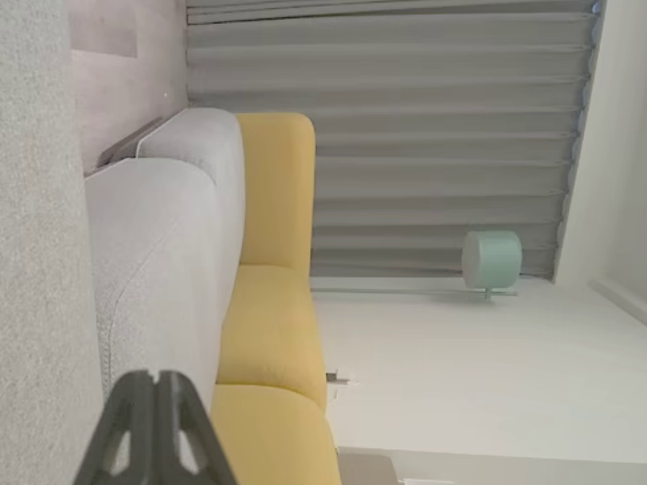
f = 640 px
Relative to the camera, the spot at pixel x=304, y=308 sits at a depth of 7.9 ft.
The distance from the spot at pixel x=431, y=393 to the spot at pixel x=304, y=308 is 1.8 ft.
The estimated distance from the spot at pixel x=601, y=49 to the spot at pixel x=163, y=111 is 7.3 ft.
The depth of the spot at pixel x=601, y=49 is 12.1 ft.
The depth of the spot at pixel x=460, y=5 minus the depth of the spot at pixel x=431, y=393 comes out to 3.8 ft.
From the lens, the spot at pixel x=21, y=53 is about 0.9 ft away.
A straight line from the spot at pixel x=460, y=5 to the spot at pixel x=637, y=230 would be 4.7 ft long.
